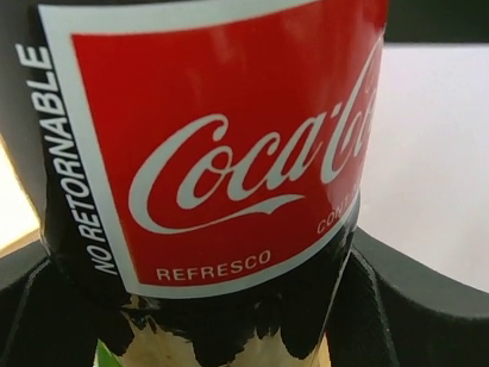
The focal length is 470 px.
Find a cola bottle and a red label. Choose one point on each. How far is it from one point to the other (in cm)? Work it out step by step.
Cola bottle: at (169, 24), depth ≈ 5.0 cm
Red label: at (221, 131), depth ≈ 5.9 cm
Gap in the image plane ≈ 1.2 cm
Depth gap = 5.9 − 5.0 = 0.9 cm
Total distance = √(gap in the image plane² + depth gap²) = √(1.2² + 0.9²) = 1.5 cm
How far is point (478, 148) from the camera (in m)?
0.549
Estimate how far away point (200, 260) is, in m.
0.072
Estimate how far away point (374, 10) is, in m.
0.065
